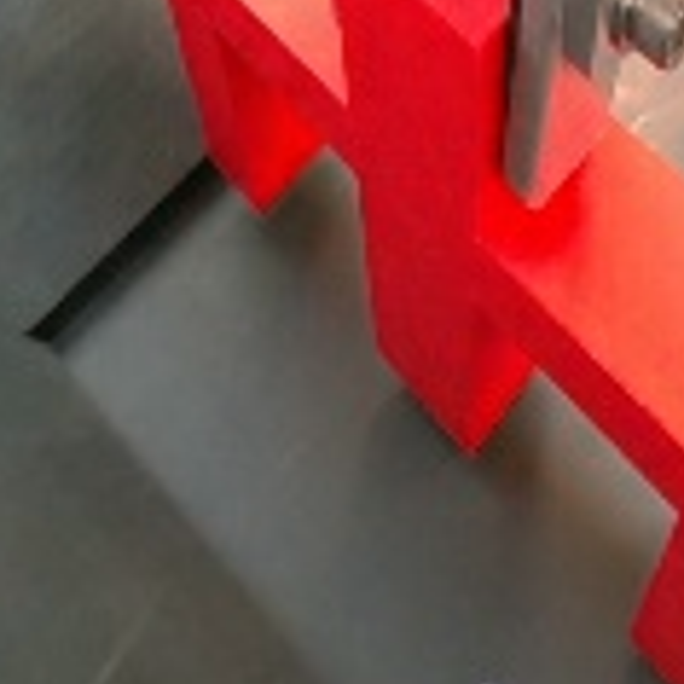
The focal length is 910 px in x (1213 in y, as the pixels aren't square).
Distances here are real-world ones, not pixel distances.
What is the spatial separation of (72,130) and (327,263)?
2.75 inches

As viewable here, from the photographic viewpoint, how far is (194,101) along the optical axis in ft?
0.806

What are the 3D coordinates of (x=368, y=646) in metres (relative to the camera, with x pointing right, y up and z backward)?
(0.006, -0.048, -0.197)

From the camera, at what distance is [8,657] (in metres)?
0.153

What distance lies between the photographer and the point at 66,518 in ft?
0.609

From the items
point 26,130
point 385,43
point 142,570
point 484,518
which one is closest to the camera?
point 385,43

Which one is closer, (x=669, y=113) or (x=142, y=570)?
(x=142, y=570)

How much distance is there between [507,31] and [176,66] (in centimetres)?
13.4

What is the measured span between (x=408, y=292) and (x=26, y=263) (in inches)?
3.91

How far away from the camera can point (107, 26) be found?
0.775ft

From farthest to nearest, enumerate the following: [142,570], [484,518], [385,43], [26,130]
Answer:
[26,130] → [484,518] → [142,570] → [385,43]

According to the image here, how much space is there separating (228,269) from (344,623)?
0.080m

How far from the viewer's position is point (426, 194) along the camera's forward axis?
0.164 meters

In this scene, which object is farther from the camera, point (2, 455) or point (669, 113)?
point (669, 113)

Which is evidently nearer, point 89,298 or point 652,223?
point 652,223

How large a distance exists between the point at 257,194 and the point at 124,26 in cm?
4.9

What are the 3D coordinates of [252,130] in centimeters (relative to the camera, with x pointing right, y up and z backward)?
(-2.3, 4.1, -23.5)

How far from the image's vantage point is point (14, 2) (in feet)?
0.746

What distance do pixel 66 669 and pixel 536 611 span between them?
0.095 m

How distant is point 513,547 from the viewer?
0.661ft

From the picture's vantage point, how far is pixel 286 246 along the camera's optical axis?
0.243m

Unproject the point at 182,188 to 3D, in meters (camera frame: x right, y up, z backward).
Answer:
(-0.044, 0.033, -0.256)

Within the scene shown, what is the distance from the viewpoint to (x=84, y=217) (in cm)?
23.6
